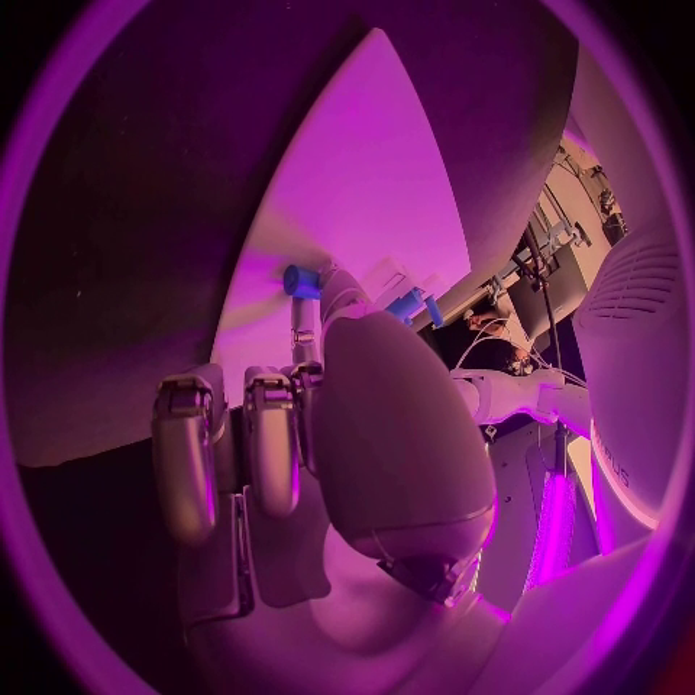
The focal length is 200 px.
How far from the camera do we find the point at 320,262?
11.4 cm

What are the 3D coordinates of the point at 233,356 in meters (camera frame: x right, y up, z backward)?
(-0.095, -0.007, -0.156)

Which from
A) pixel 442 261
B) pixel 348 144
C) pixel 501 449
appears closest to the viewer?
pixel 348 144

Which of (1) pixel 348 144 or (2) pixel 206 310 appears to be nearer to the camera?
(1) pixel 348 144

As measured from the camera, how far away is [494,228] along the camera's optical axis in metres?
0.203

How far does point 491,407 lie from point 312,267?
0.466 meters

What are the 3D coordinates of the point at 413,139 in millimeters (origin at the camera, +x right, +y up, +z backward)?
(33, 76, -67)

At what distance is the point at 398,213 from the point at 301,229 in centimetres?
6.2

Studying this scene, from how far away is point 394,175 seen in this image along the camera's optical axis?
3.22 inches

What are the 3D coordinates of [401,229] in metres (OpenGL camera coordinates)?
(0.041, 0.066, -0.123)

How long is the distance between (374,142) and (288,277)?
0.070 metres

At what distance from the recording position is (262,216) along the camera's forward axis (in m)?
0.070

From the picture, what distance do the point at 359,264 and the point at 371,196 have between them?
50 millimetres

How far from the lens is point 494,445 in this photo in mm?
2364

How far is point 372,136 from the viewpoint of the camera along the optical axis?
0.060m

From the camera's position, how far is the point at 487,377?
383mm

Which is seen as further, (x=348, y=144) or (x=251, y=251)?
(x=251, y=251)

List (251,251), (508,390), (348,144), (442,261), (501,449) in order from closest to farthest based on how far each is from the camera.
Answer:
1. (348,144)
2. (251,251)
3. (442,261)
4. (508,390)
5. (501,449)

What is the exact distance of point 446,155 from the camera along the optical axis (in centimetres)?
8.1

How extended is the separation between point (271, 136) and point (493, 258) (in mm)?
474

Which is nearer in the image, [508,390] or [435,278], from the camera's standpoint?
[435,278]

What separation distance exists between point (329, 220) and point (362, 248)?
0.038 m

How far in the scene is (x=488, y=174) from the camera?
0.107m
